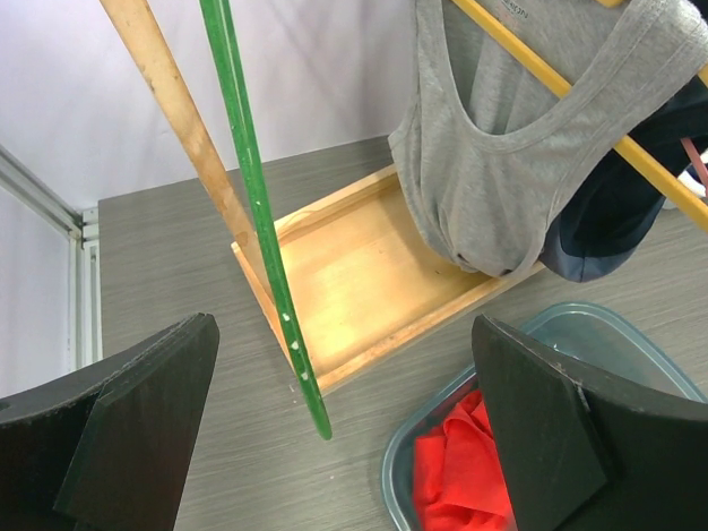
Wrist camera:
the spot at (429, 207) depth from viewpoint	51.9 cm
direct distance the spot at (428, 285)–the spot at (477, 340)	49.0 cm
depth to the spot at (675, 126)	24.8 cm
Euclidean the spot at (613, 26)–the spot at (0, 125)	65.6 cm
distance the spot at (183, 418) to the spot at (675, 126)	28.8 cm
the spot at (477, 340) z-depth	14.5 cm
